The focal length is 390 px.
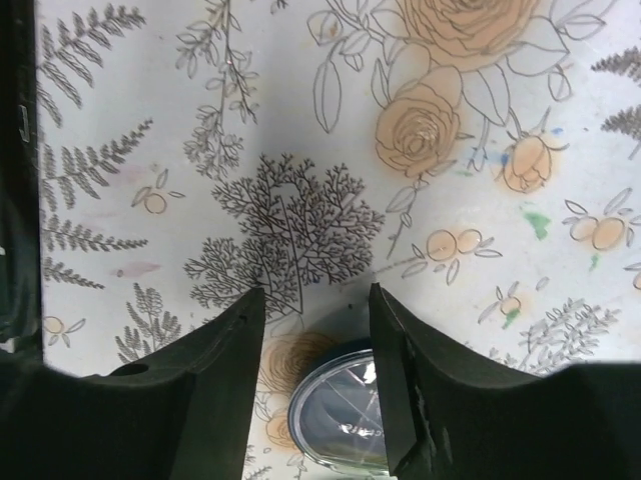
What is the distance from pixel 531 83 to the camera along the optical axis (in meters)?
0.12

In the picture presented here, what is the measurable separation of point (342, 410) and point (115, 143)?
0.14m

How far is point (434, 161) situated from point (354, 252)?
4.2cm

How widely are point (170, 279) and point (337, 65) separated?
96 mm

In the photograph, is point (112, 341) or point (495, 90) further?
point (112, 341)

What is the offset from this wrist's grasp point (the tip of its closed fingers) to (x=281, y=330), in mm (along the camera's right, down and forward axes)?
(-14, 16, 11)

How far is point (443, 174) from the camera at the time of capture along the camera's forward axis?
0.429ft

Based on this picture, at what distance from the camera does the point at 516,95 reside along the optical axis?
0.12m

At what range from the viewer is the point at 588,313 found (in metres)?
0.16

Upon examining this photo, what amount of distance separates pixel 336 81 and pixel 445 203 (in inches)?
2.16

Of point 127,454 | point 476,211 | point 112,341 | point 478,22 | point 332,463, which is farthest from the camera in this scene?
point 332,463

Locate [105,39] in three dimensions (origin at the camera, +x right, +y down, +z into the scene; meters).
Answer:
(-0.061, -0.058, 0.111)

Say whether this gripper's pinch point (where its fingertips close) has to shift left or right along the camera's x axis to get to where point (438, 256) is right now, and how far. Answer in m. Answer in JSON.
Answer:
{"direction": "right", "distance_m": 0.045}

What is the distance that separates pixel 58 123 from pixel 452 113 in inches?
4.82

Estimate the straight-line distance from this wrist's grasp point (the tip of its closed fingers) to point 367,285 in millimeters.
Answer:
19

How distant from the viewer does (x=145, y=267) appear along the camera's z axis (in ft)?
0.48

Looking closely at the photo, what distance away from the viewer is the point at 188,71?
0.377 feet

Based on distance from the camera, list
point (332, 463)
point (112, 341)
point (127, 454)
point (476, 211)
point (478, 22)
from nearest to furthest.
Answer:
point (127, 454) → point (478, 22) → point (476, 211) → point (112, 341) → point (332, 463)

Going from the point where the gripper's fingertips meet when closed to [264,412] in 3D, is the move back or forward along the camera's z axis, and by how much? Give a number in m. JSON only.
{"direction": "forward", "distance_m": 0.033}

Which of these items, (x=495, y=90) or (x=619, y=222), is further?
(x=619, y=222)

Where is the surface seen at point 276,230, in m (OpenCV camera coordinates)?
(-0.016, -0.005, 0.139)

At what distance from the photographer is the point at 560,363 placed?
171 millimetres

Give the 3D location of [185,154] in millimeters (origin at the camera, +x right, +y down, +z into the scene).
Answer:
(-44, -29, 126)

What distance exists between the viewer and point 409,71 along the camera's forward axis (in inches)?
4.56

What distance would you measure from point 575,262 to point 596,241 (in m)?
0.01

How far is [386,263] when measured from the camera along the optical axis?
0.479 feet

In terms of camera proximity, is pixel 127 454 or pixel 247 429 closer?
pixel 127 454
